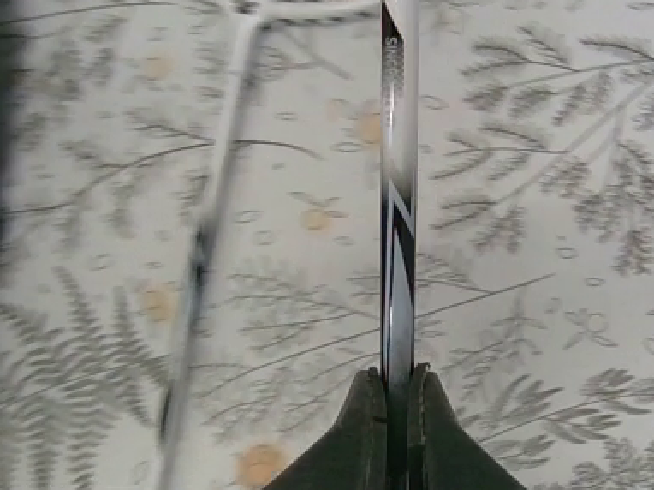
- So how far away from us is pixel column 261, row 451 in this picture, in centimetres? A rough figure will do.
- The camera is 28 centimetres from pixel column 261, row 451.
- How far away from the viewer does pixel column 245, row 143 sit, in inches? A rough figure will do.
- Its depth is about 11 inches.
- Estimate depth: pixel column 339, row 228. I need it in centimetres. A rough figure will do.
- 27 centimetres or so.
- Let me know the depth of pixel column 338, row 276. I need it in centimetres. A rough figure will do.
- 27 centimetres.
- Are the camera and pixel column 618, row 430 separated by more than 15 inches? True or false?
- false
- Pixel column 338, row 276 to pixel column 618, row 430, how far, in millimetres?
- About 126 millimetres apart.
